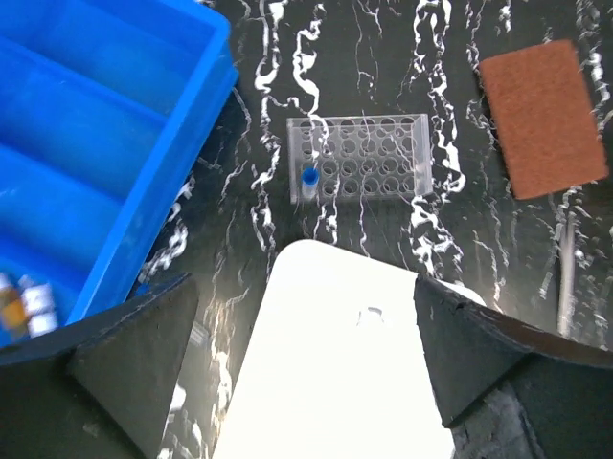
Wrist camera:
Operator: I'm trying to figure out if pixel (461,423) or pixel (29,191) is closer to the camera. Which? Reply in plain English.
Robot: The closer one is pixel (461,423).
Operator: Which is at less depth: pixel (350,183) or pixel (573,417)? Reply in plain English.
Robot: It's pixel (573,417).
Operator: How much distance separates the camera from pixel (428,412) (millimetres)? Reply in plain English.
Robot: 370 mm.
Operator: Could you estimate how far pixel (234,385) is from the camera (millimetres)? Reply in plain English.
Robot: It's about 368 mm away.
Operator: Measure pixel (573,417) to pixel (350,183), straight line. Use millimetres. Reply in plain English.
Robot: About 326 mm, straight-line.
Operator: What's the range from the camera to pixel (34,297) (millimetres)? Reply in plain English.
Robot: Pixel (34,297) sits about 338 mm away.
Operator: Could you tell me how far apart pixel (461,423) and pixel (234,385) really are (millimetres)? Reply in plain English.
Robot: About 306 mm.
